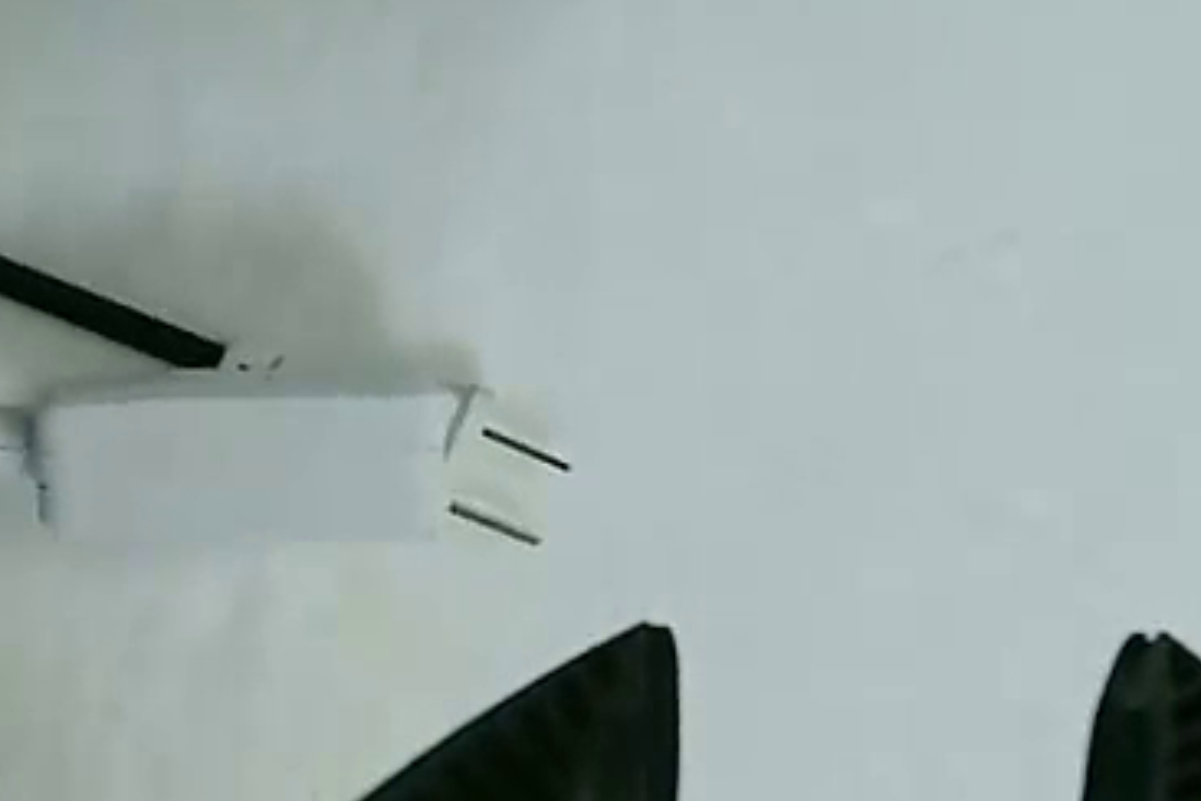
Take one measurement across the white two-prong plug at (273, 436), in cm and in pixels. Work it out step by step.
Actual size ≈ 2.5 cm
Opposite edges: (273, 375), (273, 540)
Size in the image = 540 - 375 = 165 px
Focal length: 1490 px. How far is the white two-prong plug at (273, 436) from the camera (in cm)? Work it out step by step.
Depth = focal length · actual size / size in the image = 1490 · 2.5 / 165 = 22.6 cm
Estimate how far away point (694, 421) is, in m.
0.248
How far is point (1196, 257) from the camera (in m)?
0.273
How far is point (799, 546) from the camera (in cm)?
25.9
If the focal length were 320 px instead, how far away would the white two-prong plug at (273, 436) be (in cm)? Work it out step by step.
Depth = focal length · actual size / size in the image = 320 · 2.5 / 165 = 4.8 cm
